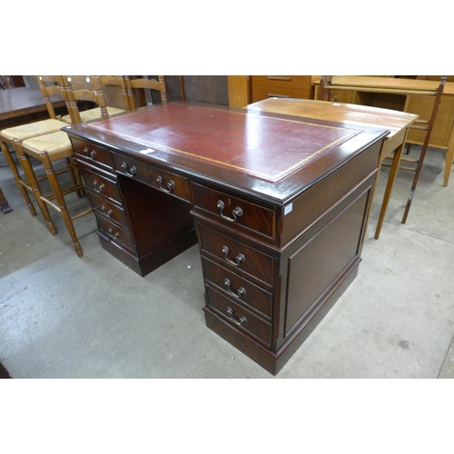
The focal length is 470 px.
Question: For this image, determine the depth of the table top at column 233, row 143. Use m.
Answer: Approx. 2.111 meters

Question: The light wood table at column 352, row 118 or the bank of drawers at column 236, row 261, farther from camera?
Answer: The light wood table

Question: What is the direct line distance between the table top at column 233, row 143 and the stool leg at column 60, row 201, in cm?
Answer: Approx. 133.3 centimeters

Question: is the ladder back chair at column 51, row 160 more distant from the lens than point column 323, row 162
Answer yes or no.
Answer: Yes

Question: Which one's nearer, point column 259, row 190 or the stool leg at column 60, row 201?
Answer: Point column 259, row 190

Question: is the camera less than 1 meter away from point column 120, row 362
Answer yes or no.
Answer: No

